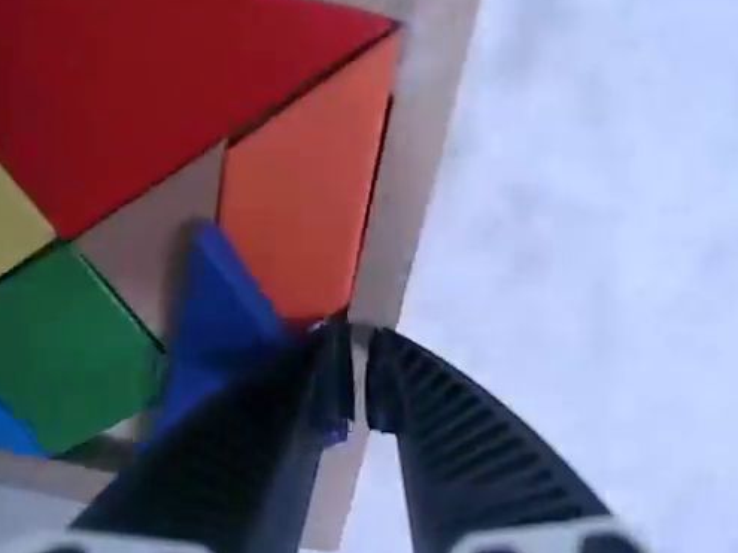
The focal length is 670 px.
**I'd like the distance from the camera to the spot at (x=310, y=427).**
11.1 cm

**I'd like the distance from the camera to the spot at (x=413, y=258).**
11.9 cm

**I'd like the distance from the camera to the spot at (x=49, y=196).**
11.7 cm

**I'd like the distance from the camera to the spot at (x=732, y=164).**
11.6 cm

